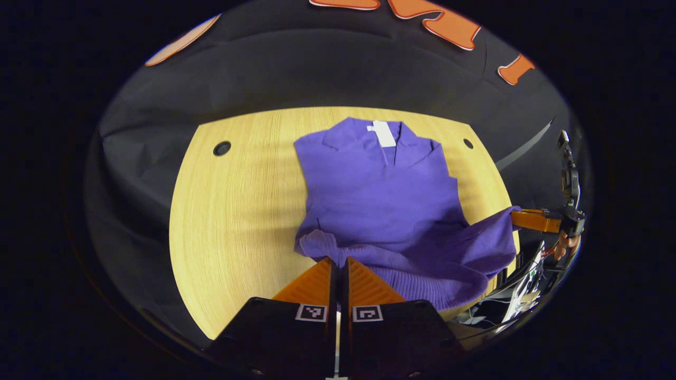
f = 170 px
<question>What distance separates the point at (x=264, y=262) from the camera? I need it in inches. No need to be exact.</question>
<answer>about 12 inches</answer>
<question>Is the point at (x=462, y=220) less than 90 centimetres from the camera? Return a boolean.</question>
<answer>true</answer>
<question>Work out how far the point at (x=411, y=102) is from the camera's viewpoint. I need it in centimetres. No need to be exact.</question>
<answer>about 45 centimetres</answer>
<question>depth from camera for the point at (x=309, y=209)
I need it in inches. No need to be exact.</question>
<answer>about 14 inches</answer>
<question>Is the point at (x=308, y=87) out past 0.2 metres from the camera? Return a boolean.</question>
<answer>true</answer>
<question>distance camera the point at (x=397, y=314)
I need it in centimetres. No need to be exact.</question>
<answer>about 6 centimetres</answer>
